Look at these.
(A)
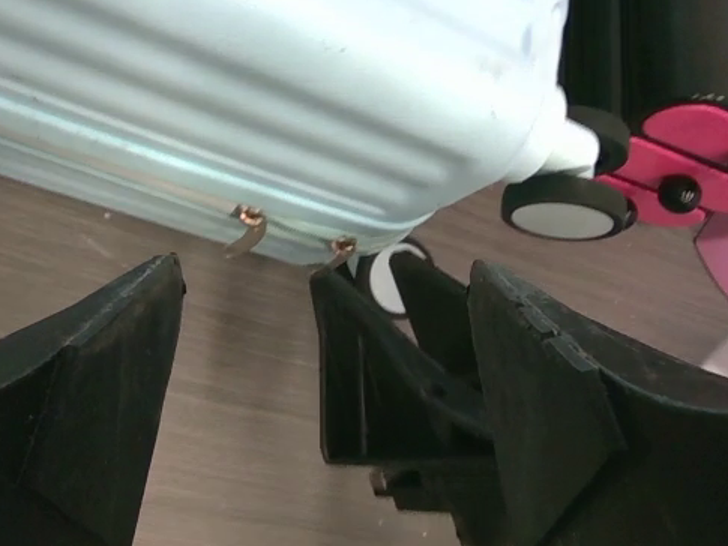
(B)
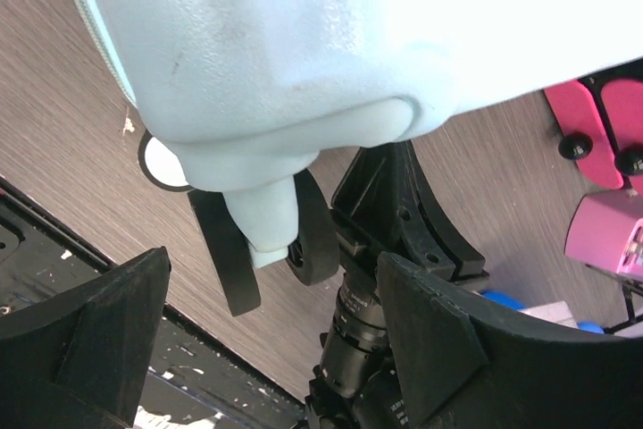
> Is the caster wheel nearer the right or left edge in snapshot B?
right
